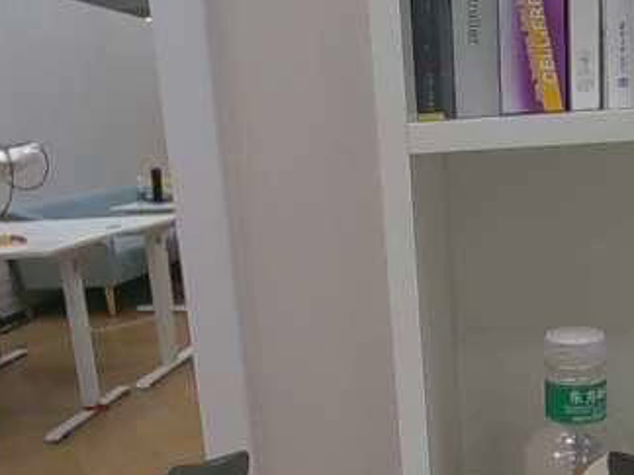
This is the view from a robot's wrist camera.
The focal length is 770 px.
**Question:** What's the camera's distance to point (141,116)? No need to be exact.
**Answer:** 567cm.

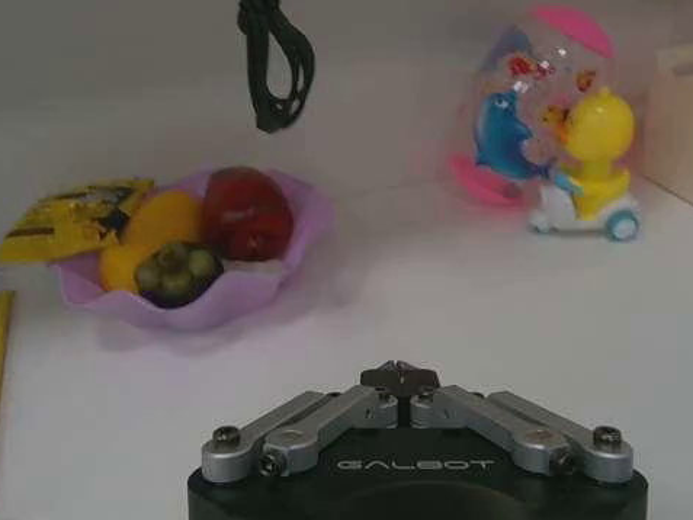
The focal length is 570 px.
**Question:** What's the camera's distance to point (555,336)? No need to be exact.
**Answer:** 38cm.

